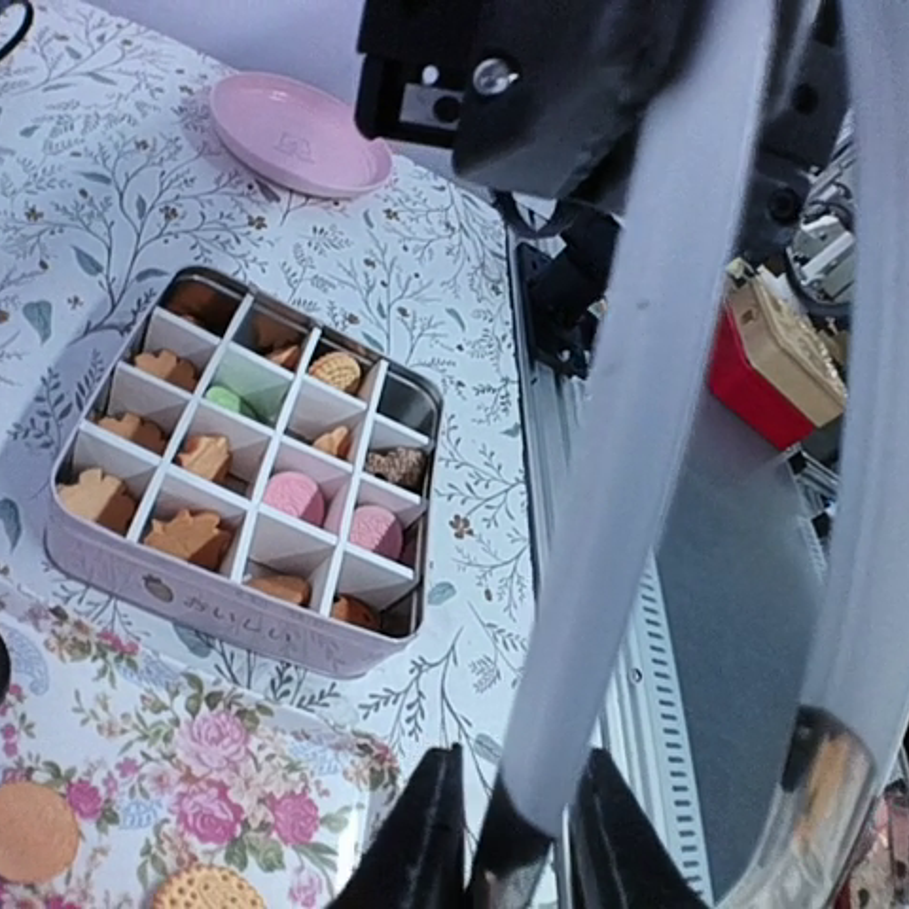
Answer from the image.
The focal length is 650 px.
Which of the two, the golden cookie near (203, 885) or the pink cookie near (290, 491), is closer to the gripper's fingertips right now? golden cookie
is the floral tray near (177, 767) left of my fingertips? Yes
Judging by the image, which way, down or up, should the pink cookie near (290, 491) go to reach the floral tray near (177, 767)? down
